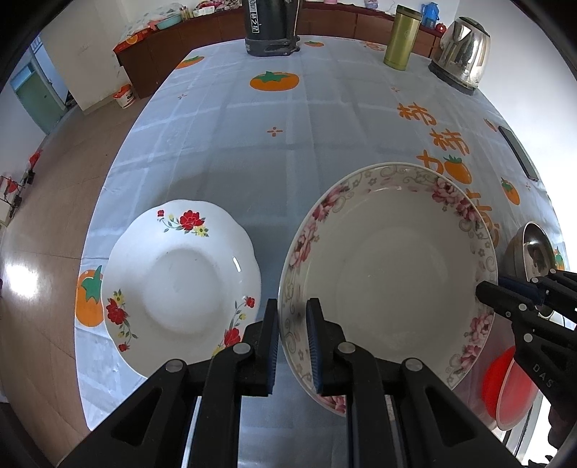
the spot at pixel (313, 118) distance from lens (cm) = 27.8
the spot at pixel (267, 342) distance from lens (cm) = 8.6
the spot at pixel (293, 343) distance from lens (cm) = 11.6
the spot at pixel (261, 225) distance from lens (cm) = 22.3
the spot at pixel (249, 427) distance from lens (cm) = 15.5
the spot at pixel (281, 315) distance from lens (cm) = 11.3
